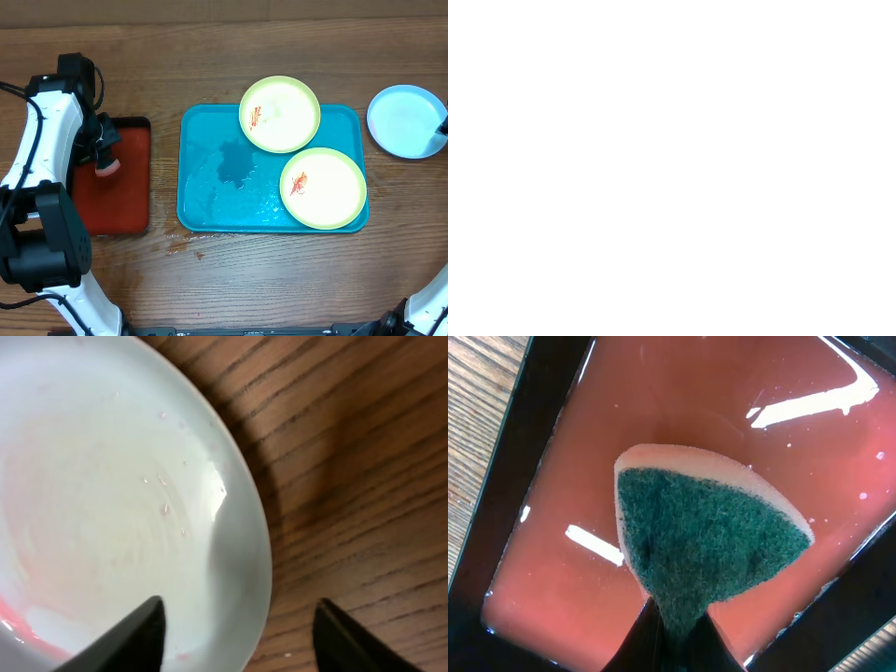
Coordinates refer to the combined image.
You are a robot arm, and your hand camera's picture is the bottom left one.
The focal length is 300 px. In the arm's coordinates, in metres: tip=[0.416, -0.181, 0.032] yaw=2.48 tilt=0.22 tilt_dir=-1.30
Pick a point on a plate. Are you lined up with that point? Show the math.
Plate: pixel (82, 495)
Spot straight below the gripper: (252, 563)
Gap right in the image ≈ -0.077 m
Gap up in the image ≈ 0.025 m
Image right, in the arm's axes = (cos(yaw), sin(yaw)) = (cos(2.48), sin(2.48)) = (-0.789, 0.614)
Image up, in the arm's axes = (-sin(yaw), cos(yaw)) = (-0.614, -0.789)
Move = gap right · image right + gap up · image up = -0.077 · (-0.789, 0.614) + 0.025 · (-0.614, -0.789) = (0.045, -0.067) m
New position = tip + move = (0.416, -0.181) + (0.045, -0.067) = (0.461, -0.248) m
Distance to move = √(0.045² + (-0.067)²) = 0.081 m
Lined up (within 0.02 m)? 0.081 ≥ 0.02, so no
